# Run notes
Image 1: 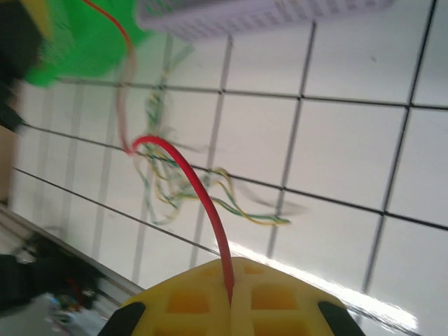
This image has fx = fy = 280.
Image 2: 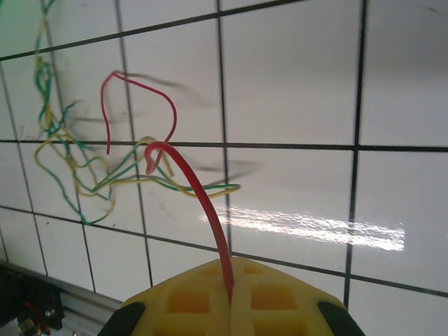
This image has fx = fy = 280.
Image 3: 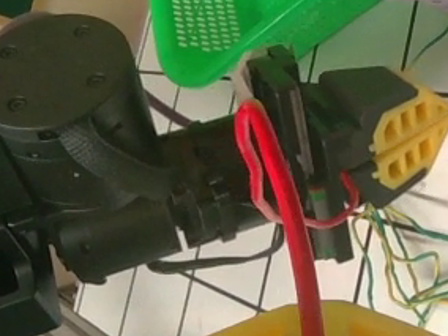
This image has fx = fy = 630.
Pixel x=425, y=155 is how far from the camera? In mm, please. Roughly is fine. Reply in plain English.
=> Roughly 309 millimetres from the viewpoint.
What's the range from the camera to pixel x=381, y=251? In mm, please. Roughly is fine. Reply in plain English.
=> Maybe 462 millimetres.
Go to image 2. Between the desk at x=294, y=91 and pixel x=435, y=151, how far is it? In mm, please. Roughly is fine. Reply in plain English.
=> I'd say 97 millimetres.
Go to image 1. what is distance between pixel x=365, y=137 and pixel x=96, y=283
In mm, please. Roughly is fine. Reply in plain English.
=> Roughly 470 millimetres.
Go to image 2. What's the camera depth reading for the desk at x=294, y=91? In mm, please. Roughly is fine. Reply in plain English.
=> Depth: 199 millimetres.
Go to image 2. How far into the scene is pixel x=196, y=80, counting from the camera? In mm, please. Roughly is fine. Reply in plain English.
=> The camera is 229 millimetres from pixel x=196, y=80.
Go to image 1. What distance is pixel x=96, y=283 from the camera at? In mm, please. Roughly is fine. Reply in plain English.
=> It's roughly 472 millimetres from the lens.
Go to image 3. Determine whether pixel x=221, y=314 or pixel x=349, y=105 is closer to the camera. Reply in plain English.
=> Pretty sure it's pixel x=349, y=105.
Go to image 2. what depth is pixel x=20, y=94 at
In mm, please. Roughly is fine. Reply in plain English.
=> Looks like 332 millimetres.
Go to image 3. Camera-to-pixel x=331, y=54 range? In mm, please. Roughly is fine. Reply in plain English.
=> That's 530 millimetres.
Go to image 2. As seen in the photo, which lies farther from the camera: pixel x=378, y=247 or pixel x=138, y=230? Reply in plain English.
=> Farther: pixel x=138, y=230
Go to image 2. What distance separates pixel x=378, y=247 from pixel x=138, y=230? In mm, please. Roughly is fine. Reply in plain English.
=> About 229 millimetres.
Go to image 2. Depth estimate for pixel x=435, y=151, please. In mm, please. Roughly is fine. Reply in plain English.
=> Looks like 171 millimetres.
